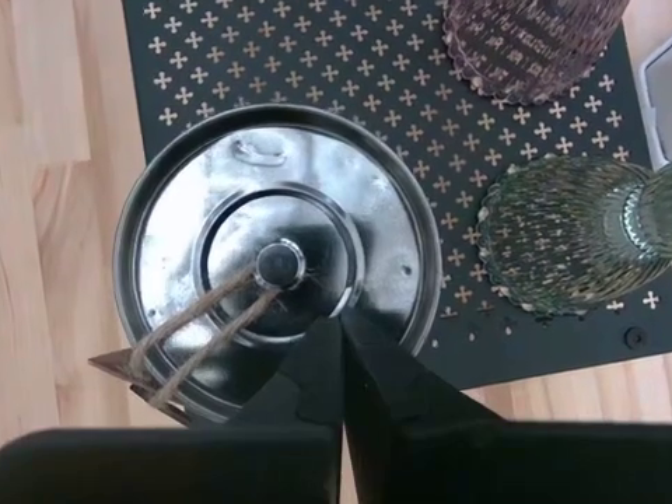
### What's the camera's distance to the surface at x=514, y=178? Use a full sentence.
Along the camera's viewing axis, the surface at x=514, y=178 is 7.6 in out.

### Does the surface at x=129, y=402 lie beyond 30 in of the camera? Return a boolean.
False

### What's the camera's distance to the surface at x=191, y=339? Use a full sentence.
The surface at x=191, y=339 is at a depth of 4.3 in.

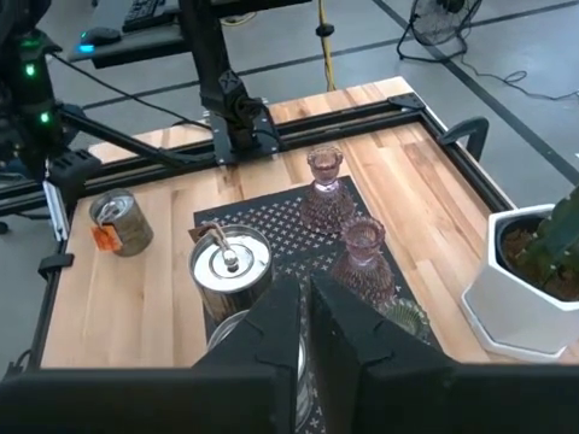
### What's the camera's distance to the surface at x=175, y=62? Use a full sentence.
Along the camera's viewing axis, the surface at x=175, y=62 is 115.9 in out.

### Does the surface at x=542, y=119 lie beyond 70 in of the camera? Return a boolean.
True

### What's the camera's distance to the surface at x=46, y=338? Use a full sentence.
The surface at x=46, y=338 is at a depth of 22.4 in.

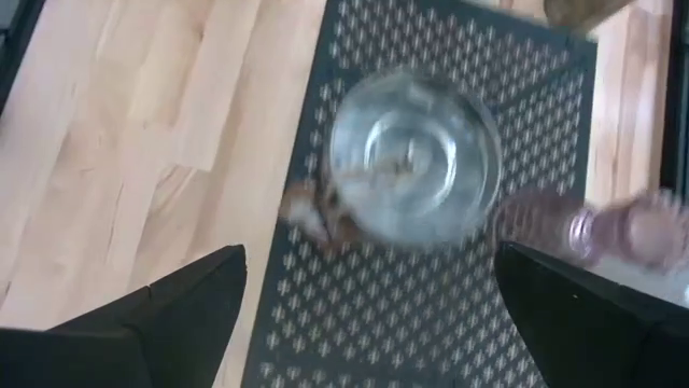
### What's the camera's distance to the surface at x=190, y=141? Use a full sentence.
Along the camera's viewing axis, the surface at x=190, y=141 is 13.7 in out.

### Does the surface at x=264, y=222 lie beyond 7 in of the camera? Return a boolean.
True

### What's the camera's distance to the surface at x=103, y=253? Use a full sentence.
The surface at x=103, y=253 is at a depth of 12.7 in.

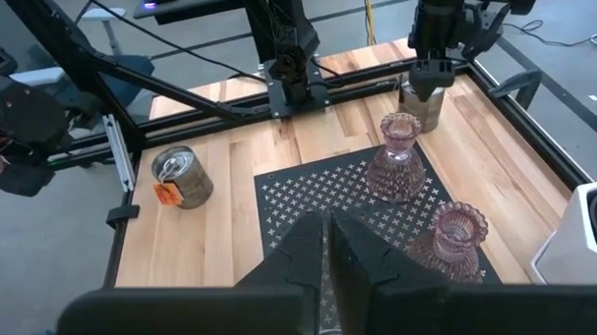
### What's the camera's distance to the surface at x=84, y=182? Use a full sentence.
Along the camera's viewing axis, the surface at x=84, y=182 is 74.3 in out.

### Does the surface at x=334, y=49 lie beyond 200 in of the camera? Return a boolean.
False

### What's the camera's distance to the surface at x=375, y=132? Use a full sentence.
The surface at x=375, y=132 is at a depth of 24.4 in.

